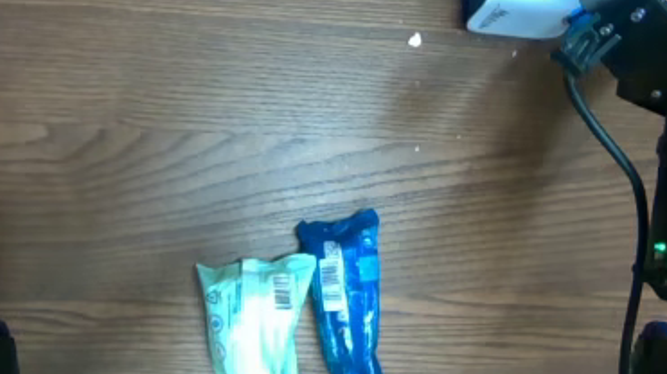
Query: Is the blue packet @ <338, 241> to your left, gripper-wise?
1) Yes
2) No
Result: 2)
Query: Is the teal packet @ <254, 290> located at the right of the gripper, in this picture?
1) Yes
2) No
Result: 2)
Query: How far away along the pointing direction is the blue packet @ <338, 241> from the gripper fingertips?
1) 28.3 cm
2) 44.2 cm
Result: 1)
Query: Can you tell how far the teal packet @ <254, 290> is from the camera?
1) 121.1 cm
2) 40.2 cm
3) 69.8 cm
Result: 2)
